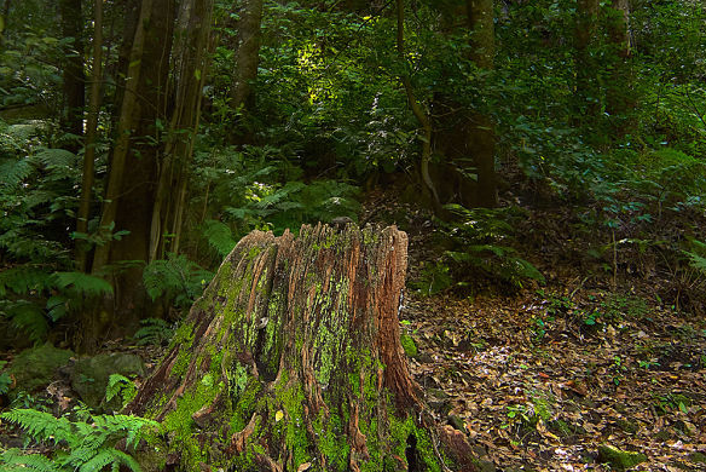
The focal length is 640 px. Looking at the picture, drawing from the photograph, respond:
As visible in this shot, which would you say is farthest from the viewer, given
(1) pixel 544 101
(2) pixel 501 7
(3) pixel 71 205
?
(2) pixel 501 7

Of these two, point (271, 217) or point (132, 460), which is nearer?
point (132, 460)

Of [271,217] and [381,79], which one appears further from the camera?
[381,79]

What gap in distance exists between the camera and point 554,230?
7.89 m

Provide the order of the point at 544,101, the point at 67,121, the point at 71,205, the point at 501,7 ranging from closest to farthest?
the point at 71,205, the point at 67,121, the point at 544,101, the point at 501,7

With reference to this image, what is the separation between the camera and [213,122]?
754 cm

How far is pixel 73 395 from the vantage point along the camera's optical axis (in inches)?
159

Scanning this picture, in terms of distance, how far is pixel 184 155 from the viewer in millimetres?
5361

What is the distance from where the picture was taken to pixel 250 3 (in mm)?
9517

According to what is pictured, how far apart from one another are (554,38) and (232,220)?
543 centimetres

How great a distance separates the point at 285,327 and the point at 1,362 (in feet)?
7.76

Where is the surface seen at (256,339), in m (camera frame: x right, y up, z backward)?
(-0.55, -0.57, -3.57)

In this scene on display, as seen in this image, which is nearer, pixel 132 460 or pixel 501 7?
pixel 132 460

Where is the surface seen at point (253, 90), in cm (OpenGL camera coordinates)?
(-163, 236, -1010)

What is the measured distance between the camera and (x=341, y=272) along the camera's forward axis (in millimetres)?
3781

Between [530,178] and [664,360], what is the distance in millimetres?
3267

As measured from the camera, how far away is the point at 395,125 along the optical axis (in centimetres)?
846

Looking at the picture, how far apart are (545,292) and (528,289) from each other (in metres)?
0.17

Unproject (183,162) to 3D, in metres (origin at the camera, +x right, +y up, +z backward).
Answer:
(-1.47, 0.64, -5.36)

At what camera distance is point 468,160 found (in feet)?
25.6

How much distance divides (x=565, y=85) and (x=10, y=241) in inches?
247

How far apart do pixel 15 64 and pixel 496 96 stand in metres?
5.12

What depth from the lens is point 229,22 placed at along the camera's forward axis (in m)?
12.8
